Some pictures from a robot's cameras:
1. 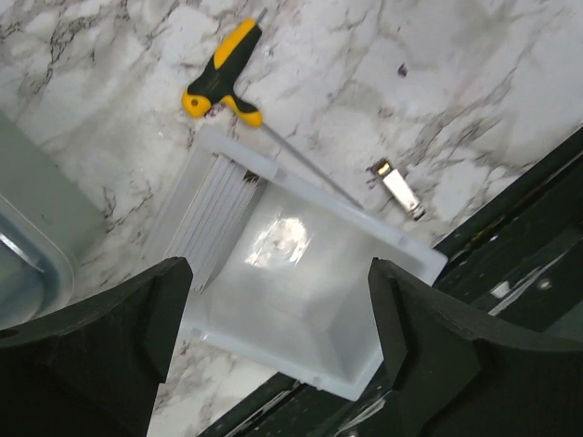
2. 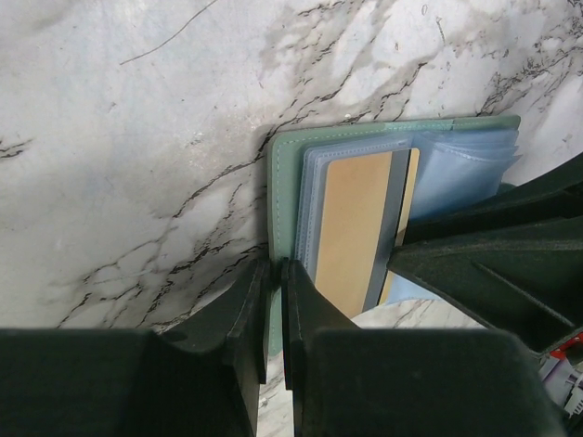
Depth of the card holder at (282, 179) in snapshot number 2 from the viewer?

~5.4 inches

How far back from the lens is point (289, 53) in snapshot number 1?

~10.6 inches

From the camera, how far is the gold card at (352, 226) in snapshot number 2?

~6.3 inches

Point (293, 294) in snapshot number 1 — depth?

~12.4 inches

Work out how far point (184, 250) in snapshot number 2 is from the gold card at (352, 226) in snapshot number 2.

~2.8 inches

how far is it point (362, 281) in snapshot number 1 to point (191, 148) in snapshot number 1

~7.2 inches

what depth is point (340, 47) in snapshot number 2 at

~5.2 inches

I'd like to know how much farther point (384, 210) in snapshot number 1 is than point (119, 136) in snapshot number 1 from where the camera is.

~1.7 inches

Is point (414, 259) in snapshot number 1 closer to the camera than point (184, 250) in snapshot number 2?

no

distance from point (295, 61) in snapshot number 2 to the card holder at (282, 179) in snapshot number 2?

~1.6 inches

